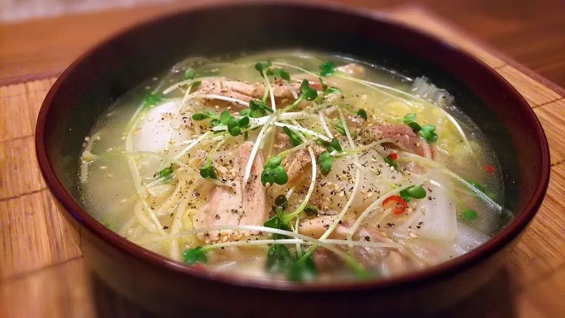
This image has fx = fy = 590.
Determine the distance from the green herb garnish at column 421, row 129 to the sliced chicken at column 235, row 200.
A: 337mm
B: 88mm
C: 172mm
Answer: B: 88mm
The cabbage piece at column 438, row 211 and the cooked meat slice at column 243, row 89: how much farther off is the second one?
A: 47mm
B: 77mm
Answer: A: 47mm
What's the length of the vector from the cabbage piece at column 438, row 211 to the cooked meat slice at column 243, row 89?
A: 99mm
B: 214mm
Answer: A: 99mm
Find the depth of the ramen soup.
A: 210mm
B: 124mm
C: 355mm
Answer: A: 210mm
